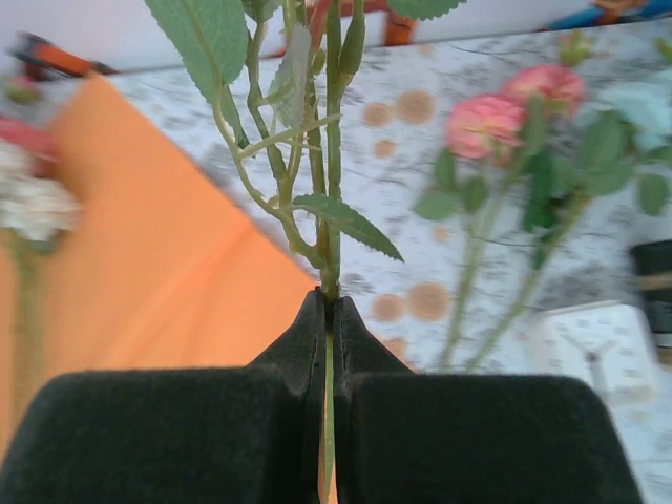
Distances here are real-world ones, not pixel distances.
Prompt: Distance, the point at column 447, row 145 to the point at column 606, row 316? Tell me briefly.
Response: 21.3 cm

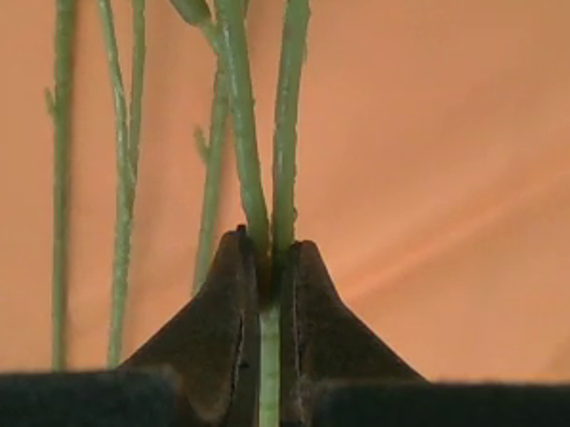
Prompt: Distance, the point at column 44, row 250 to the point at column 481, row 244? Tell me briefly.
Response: 17.9 cm

